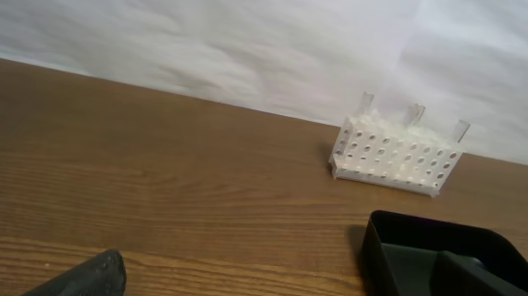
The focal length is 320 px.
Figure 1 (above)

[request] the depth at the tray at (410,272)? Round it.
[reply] 34 cm
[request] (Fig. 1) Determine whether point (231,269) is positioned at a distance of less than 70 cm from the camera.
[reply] yep
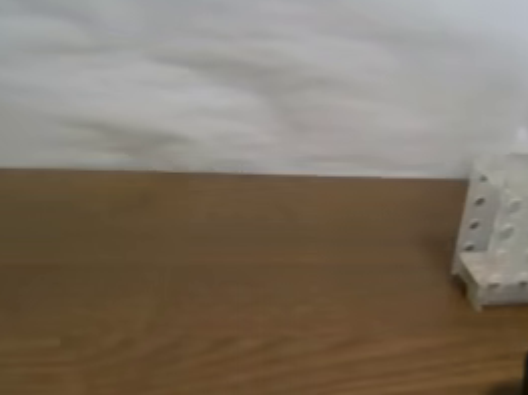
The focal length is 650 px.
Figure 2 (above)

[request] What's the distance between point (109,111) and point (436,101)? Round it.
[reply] 30 cm
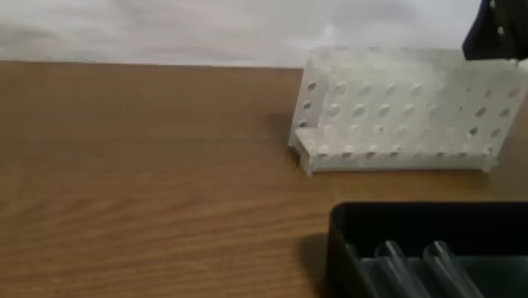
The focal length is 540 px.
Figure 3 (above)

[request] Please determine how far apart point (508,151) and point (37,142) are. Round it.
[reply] 45 cm
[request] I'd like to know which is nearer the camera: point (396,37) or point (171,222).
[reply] point (171,222)
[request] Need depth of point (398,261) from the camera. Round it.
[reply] 39 cm
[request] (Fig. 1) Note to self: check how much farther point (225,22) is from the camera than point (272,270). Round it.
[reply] 25 cm
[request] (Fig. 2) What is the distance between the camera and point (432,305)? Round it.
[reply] 45 cm
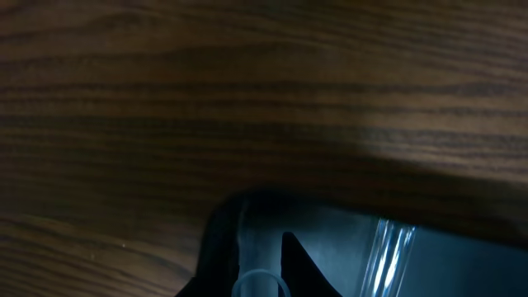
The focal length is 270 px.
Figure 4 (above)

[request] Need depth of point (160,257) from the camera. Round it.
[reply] 15 cm
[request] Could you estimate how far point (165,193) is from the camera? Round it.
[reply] 15 cm
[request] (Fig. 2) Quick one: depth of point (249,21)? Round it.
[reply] 58 cm
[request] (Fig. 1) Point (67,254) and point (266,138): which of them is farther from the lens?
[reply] point (266,138)
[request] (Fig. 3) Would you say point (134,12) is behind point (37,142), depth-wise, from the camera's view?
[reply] yep
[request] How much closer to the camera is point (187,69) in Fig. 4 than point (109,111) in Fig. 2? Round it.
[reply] 47 cm
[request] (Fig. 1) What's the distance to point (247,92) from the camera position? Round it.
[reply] 62 cm
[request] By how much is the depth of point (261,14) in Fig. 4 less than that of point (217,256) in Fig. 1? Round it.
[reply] 17 cm
